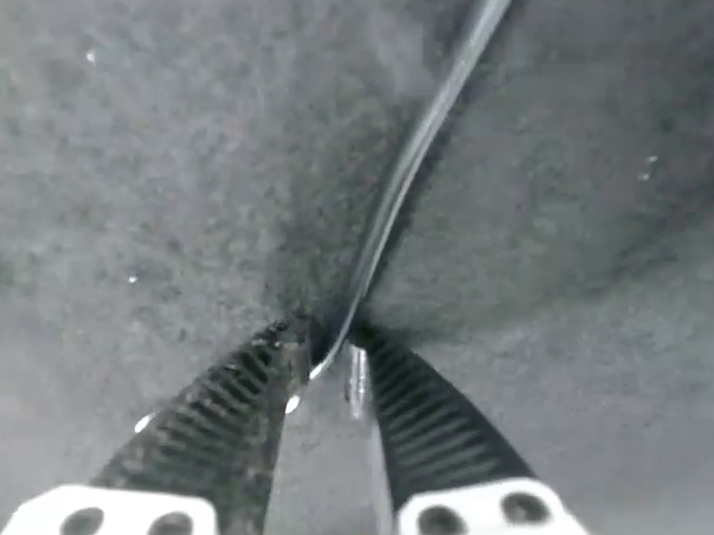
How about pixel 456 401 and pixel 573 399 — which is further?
pixel 573 399

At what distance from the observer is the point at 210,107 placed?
0.083 metres

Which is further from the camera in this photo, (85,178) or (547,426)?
(547,426)

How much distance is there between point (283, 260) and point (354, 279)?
0.014m

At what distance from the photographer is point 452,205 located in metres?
0.091

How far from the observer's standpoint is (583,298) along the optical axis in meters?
0.104

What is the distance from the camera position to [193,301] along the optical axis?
11.1cm

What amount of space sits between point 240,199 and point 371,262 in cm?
2.7

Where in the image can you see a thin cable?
[406, 162]

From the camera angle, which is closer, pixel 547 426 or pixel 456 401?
pixel 456 401

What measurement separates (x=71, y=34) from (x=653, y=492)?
17.4 centimetres

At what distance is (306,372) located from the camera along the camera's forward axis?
0.385 ft

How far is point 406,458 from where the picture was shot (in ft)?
0.291

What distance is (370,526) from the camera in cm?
17.6

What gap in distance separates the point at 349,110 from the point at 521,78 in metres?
0.025

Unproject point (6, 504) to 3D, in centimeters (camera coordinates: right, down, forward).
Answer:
(-11.9, 8.1, 18.2)

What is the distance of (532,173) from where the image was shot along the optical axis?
8.7 cm

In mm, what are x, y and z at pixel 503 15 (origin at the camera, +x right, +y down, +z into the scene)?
(20, -33, 72)
